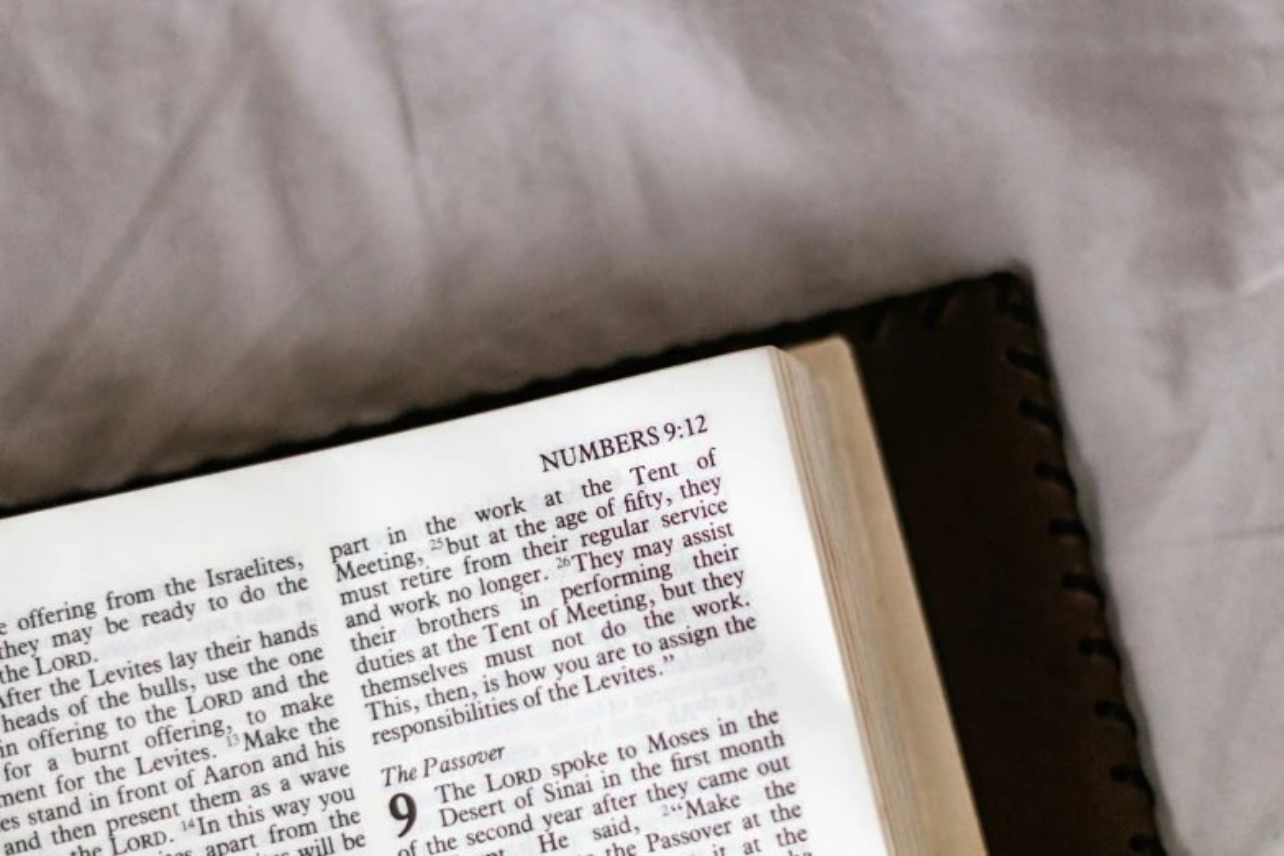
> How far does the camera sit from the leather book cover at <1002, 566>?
Roughly 0.253 m.
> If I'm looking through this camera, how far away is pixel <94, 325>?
Roughly 0.266 m.
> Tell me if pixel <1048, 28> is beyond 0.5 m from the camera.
No.
